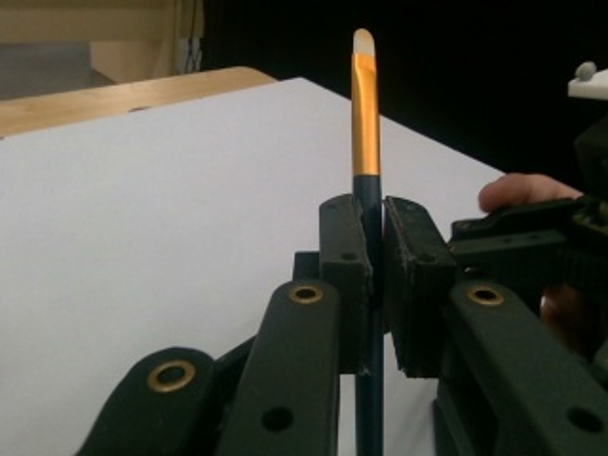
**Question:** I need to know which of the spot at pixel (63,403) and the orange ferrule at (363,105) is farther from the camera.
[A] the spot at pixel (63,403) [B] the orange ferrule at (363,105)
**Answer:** A

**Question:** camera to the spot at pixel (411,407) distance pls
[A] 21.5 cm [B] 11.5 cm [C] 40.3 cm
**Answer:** A

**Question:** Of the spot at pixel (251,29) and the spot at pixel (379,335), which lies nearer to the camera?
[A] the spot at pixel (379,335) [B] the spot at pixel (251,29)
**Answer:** A

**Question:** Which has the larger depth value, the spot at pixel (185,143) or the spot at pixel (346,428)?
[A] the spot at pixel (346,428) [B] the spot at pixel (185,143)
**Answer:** B

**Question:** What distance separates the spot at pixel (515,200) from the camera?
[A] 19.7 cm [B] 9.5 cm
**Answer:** A

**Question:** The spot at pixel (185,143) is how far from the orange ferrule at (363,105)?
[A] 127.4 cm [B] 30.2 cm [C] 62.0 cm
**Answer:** B

